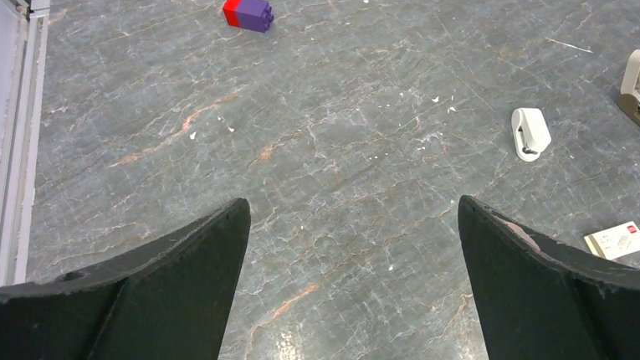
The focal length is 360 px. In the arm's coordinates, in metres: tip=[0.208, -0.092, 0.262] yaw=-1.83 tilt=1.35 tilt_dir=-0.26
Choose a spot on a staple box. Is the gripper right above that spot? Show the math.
Staple box: at (616, 241)
Spot straight below the gripper: (352, 288)
Offset right in the image ≈ 0.285 m
Offset up in the image ≈ 0.044 m
Image right, in the arm's axes = (cos(yaw), sin(yaw)) = (cos(-1.83), sin(-1.83)) = (-0.256, -0.967)
Image up, in the arm's axes = (-sin(yaw), cos(yaw)) = (0.967, -0.256)
Move = offset right · image right + offset up · image up = 0.285 · (-0.256, -0.967) + 0.044 · (0.967, -0.256) = (-0.030, -0.287) m
Goal = tip + move = (0.208, -0.092) + (-0.030, -0.287) = (0.178, -0.379) m
Distance to move = √((-0.030)² + (-0.287)²) = 0.289 m
Lined up (within 0.02 m)? 0.289 ≥ 0.02, so no
